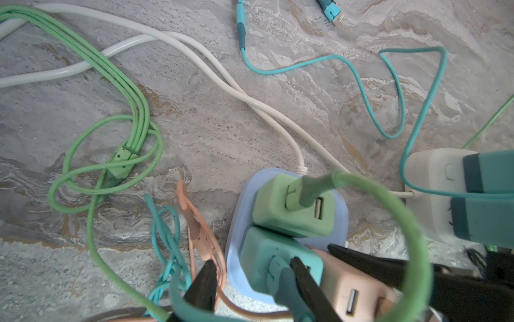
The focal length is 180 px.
**Question:** Cutting a taut straight cable from the camera to each object, which object, the pink plug @ 356,295 or the white strip @ 435,174, gets the shorter cable?
**Answer:** the pink plug

**Question:** To get the pink plug @ 356,295 sharp after focusing on the white strip @ 435,174, would the focus have to move closer in?
**Answer:** yes

**Question:** Viewed from the camera, which direction does the white strip @ 435,174 move if it trades places with the blue socket @ 236,223: right or left?
**Answer:** left

**Question:** Which side of the frame, left or right, is free of the pink plug @ 356,295?
**Answer:** left

**Question:** With x counting up from the image's left edge, would assigning the pink plug @ 356,295's x to the white strip @ 435,174 by mistake give an x that is too large or too small?
**Answer:** too small

